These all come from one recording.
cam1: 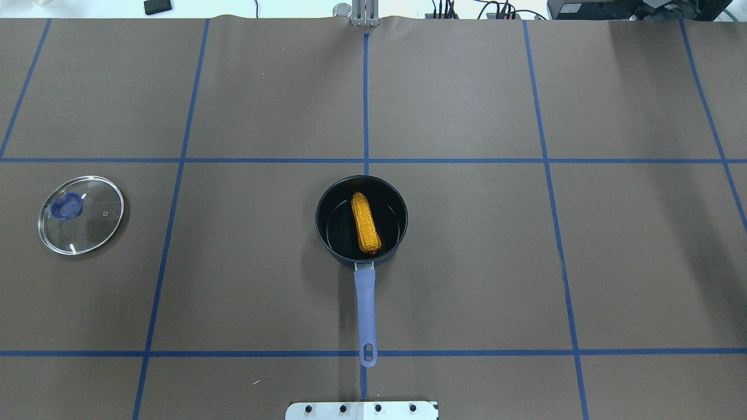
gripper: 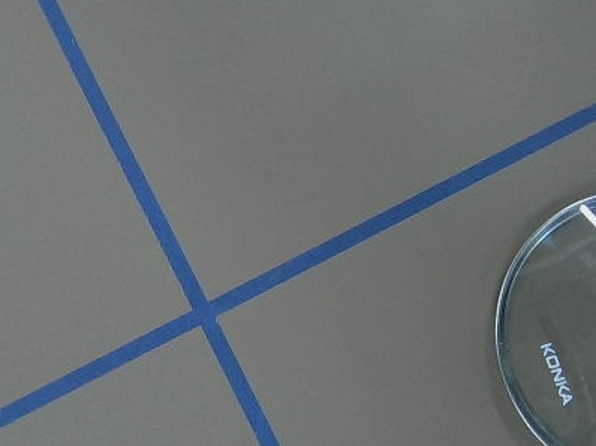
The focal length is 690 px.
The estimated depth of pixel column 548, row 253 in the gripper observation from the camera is forty-two centimetres.
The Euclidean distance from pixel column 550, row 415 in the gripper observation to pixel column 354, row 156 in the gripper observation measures nineteen centimetres.
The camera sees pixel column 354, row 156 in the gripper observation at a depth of forty-two centimetres.
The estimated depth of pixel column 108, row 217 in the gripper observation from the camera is forty-one centimetres.
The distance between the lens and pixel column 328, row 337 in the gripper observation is forty-one centimetres.
